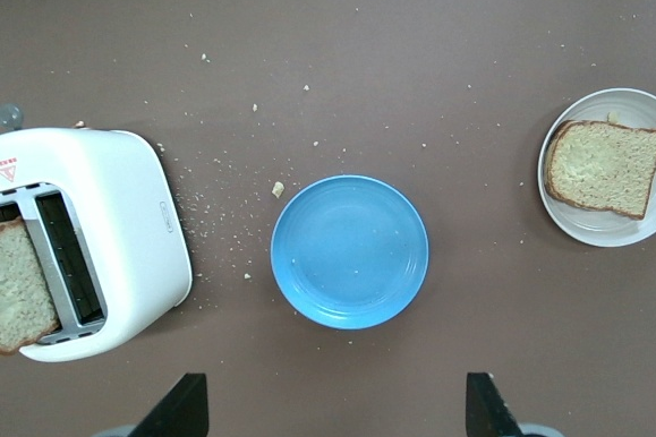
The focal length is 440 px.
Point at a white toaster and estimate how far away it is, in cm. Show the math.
Pixel: (88, 191)
Edges: (78, 129), (111, 347)
Span in the image = √((111 - 78)² + (347 - 129)²) = 220 px
Physical span ≈ 21.2 cm
Distance from the camera = focal length × physical span / span in the image = 440 × 21.2 / 220 = 42.4 cm
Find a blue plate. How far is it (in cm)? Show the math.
Pixel: (348, 237)
Edges: (271, 252), (427, 252)
Span in the image = 427 - 271 = 156 px
Physical span ≈ 19.7 cm
Distance from the camera = focal length × physical span / span in the image = 440 × 19.7 / 156 = 55.6 cm
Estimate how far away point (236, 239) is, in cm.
56.9
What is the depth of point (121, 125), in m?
0.55
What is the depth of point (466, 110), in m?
0.55
